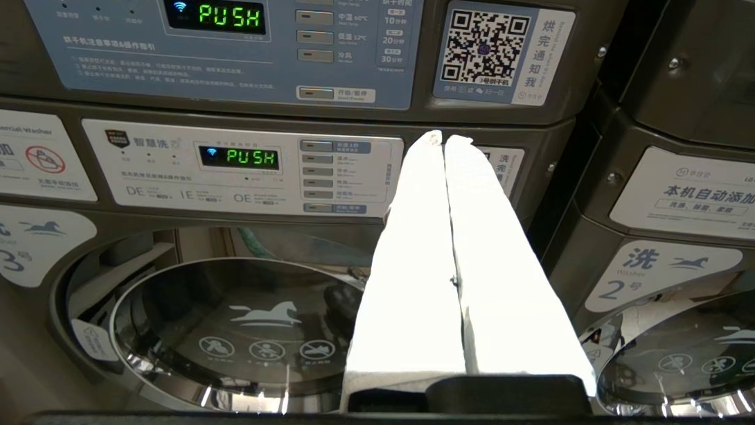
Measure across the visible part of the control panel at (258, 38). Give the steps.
True size ~ 28.0 cm
Edges: (32, 18), (415, 53)
Size in the image = sqrt((415 - 32)**2 + (53 - 18)**2) = 385 px
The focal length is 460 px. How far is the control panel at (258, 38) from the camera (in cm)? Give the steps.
Depth = focal length * true size / size in the image = 460 * 28.0 / 385 = 33.5 cm
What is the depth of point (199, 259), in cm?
53.6
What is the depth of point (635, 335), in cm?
67.0
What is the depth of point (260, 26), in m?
0.337
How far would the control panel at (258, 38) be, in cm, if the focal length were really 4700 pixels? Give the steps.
Depth = focal length * true size / size in the image = 4700 * 28.0 / 385 = 341.8 cm
